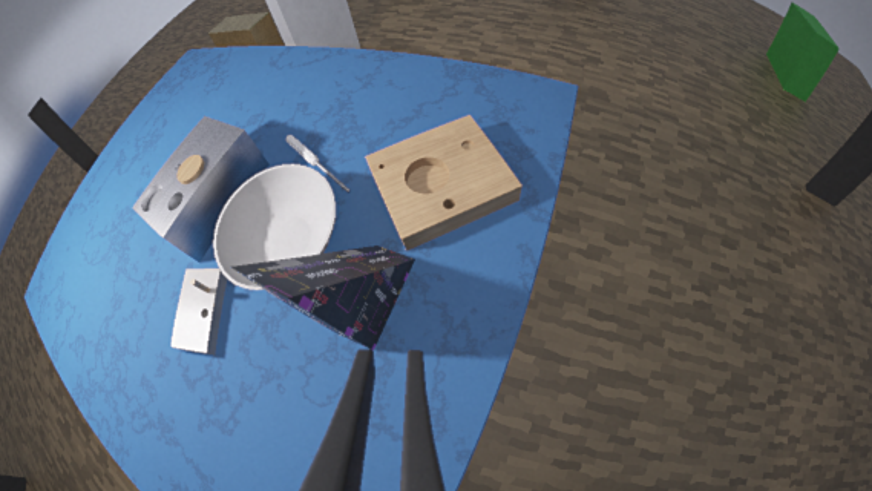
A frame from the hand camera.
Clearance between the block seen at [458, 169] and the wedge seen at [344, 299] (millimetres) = 5
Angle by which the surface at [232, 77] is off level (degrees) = 0
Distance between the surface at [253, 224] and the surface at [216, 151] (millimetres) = 108
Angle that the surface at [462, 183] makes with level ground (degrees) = 0
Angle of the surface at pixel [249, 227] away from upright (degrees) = 48
